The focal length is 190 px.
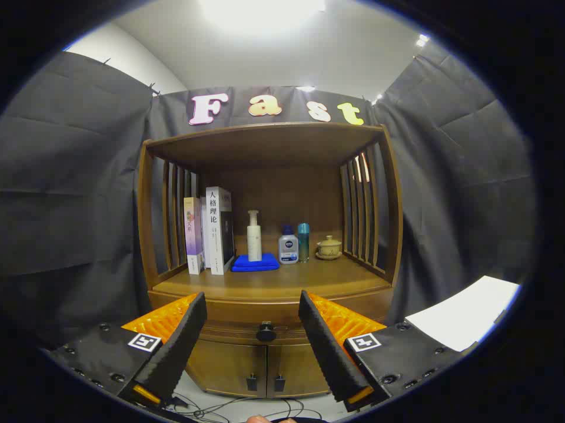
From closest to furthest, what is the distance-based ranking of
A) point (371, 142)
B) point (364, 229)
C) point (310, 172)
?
point (371, 142) → point (364, 229) → point (310, 172)

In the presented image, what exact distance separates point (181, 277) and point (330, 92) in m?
2.01

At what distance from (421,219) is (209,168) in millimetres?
1159

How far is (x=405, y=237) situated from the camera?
101.0 centimetres

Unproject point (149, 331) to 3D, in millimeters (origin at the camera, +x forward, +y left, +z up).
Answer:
(63, 67, -72)

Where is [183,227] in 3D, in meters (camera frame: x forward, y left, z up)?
(0.511, 0.287, -0.051)

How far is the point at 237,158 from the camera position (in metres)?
0.58

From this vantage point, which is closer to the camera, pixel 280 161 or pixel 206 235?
pixel 206 235

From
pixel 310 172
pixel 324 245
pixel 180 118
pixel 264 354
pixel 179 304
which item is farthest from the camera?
pixel 180 118

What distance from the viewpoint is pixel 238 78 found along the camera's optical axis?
172.0 cm

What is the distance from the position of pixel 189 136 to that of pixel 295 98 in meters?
1.47

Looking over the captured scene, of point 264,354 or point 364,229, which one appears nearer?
point 264,354

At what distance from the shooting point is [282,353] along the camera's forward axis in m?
0.30

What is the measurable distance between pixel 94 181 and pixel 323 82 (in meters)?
2.42

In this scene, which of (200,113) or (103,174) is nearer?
(103,174)

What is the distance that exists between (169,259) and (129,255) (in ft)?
1.80

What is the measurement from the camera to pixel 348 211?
684 millimetres

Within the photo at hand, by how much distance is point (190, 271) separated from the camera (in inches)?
18.61

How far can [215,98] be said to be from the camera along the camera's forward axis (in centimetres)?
127.8

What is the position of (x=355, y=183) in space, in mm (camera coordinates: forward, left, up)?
(591, -240, 107)

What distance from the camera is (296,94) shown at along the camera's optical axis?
1.44 m

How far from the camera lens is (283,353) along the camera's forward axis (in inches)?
11.91

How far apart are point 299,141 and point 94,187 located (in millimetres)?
972
